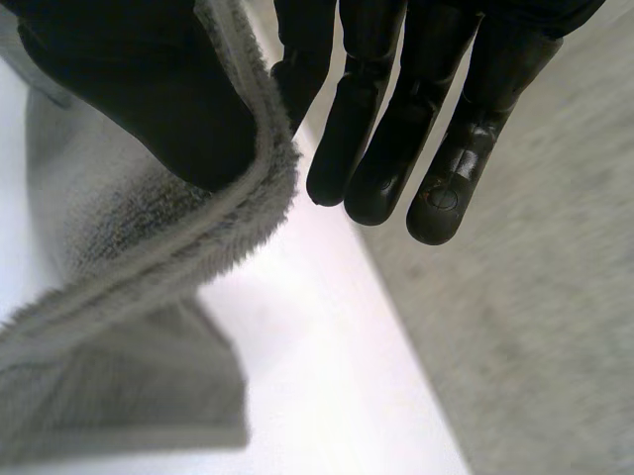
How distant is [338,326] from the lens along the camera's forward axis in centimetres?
63.0

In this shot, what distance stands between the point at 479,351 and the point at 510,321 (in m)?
0.077

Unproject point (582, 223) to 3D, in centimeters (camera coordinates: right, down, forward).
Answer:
(40.5, -1.7, 58.1)

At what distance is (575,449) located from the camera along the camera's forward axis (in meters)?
0.598

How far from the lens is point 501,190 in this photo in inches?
25.39

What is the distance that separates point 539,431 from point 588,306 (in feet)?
0.728

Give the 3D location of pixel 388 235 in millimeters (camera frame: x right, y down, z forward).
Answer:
(147, 1, 762)

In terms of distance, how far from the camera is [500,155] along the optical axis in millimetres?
644

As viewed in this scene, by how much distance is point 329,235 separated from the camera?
2.331ft

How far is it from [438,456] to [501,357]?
0.200 metres

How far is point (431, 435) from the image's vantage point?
2.181 ft

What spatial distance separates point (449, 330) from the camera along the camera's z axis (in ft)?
2.307

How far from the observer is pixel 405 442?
0.620 metres

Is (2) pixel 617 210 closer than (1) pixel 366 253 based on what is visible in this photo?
Yes

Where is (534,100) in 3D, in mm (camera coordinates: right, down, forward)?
(349, -212, 612)

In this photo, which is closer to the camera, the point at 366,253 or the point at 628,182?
the point at 628,182

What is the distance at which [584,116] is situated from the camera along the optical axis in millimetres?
575

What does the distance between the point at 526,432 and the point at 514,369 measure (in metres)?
0.104

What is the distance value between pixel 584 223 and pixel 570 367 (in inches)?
8.82

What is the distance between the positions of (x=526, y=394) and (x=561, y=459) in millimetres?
105
